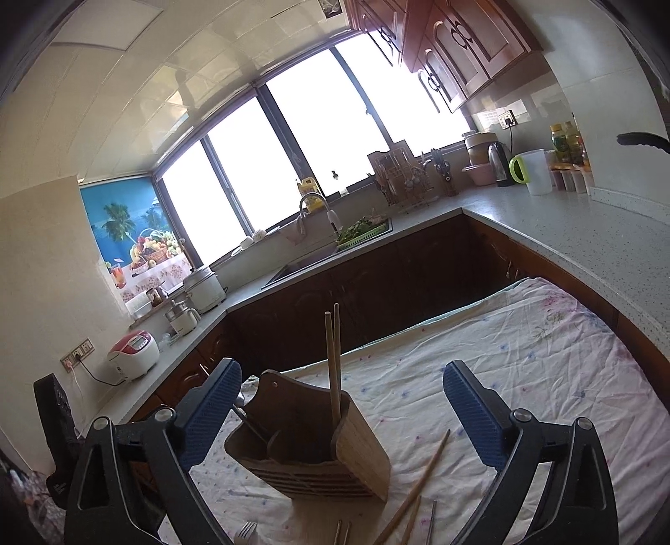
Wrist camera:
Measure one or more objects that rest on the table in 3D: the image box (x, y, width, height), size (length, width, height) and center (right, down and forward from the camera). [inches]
wooden utensil holder: [224, 371, 166, 130], [6.1, 3.2, 6.7], [-1.2, 7.9, 9.2] in

